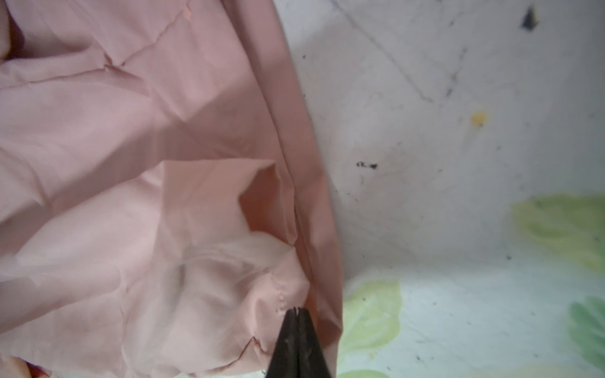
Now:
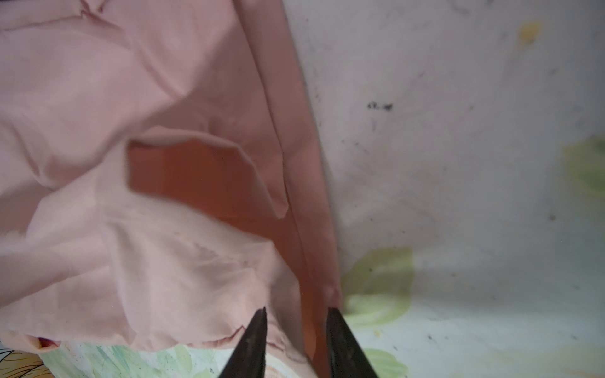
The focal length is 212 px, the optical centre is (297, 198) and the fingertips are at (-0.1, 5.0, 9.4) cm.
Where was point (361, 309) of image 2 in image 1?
[357, 334]
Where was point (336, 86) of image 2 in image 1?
[329, 147]
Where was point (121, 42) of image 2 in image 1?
[141, 90]
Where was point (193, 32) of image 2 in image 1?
[212, 86]
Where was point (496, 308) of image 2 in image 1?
[472, 332]
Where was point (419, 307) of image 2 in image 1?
[408, 331]
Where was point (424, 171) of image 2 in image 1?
[405, 218]
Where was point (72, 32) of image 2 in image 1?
[95, 83]
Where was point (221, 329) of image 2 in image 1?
[232, 350]
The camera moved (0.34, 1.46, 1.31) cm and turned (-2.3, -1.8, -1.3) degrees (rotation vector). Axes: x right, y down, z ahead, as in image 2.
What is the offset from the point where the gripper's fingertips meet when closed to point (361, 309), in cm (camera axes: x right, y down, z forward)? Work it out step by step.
In image 1: (357, 334)
Lens distortion: small, but non-square pixels can throw off triangulation
Estimated depth ≈ 10.7 cm
Right of the camera ≈ 3.2 cm
Down from the camera ≈ 5.2 cm
Offset = (right, down, depth) − fingertips = (3.2, 5.2, 10.7) − (-0.1, 5.0, 9.4) = (3.3, 0.2, 1.3) cm
Between the fingers? maybe
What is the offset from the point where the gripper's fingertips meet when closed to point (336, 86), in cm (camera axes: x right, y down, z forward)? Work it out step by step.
In image 1: (329, 147)
Lens distortion: small
With the camera's turn undone = (329, 147) rotated by (2.3, 1.8, 1.3) degrees = (337, 138)
Parallax in y = 138 − 86 = 52 px
Pixels from centre = 138 − 198 = -60 px
Depth = (focal length × move down − pixels from centre × move ahead) / parallax = (212 × 1.46 − (-60) × 1.31) / 52 = (309.52 − (-78.6)) / 52 = 388.12 / 52 = 7.5 cm
Right of the camera ≈ 1.4 cm
Down from the camera ≈ -3.7 cm
Offset = (right, down, depth) − fingertips = (1.4, -3.7, 7.5) − (-0.1, 5.0, 9.4) = (1.5, -8.7, -1.9) cm
Between the fingers? no
